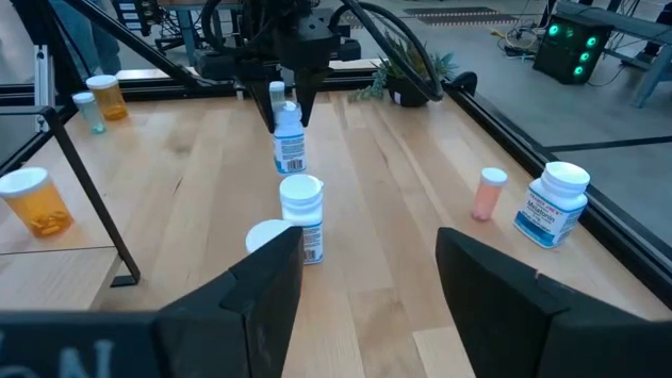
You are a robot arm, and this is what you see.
Out of point 410,108 and point 655,28, the one further from the camera is point 655,28.
The distance from the camera to point 583,132 is 260.3cm.
Measured in 3D, the distance from point 655,28 to point 583,132 is 135.5cm.
In this photo, of point 506,35 and point 36,148, the one closer to the camera is point 36,148.
Point 383,165 sits 49.6cm from the camera.
Along the camera's viewing axis, point 535,153 is 49.3cm out.
